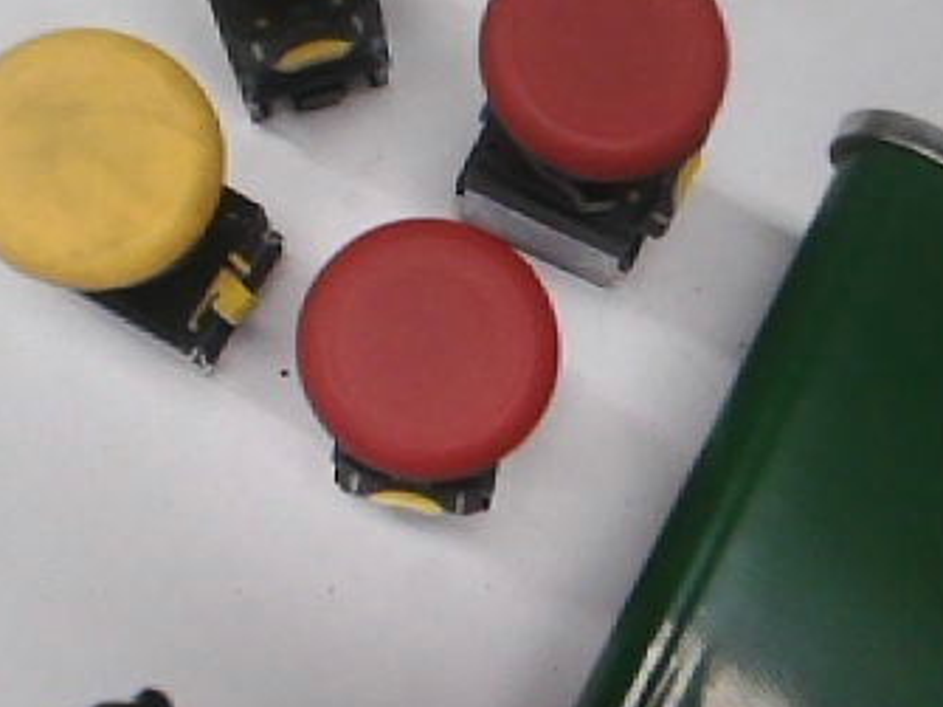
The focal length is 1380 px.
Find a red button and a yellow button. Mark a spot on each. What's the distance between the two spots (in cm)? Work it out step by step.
Red button: at (600, 35), depth ≈ 20.7 cm
Yellow button: at (88, 139), depth ≈ 19.7 cm
Difference in the image plane ≈ 7.5 cm
Depth difference = 20.7 − 19.7 = 1.0 cm
Total distance = √(difference in the image plane² + depth difference²) = √(7.5² + 1.0²) = 7.6 cm
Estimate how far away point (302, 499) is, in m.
0.267
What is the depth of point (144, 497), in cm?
26.4
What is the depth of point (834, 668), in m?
0.205
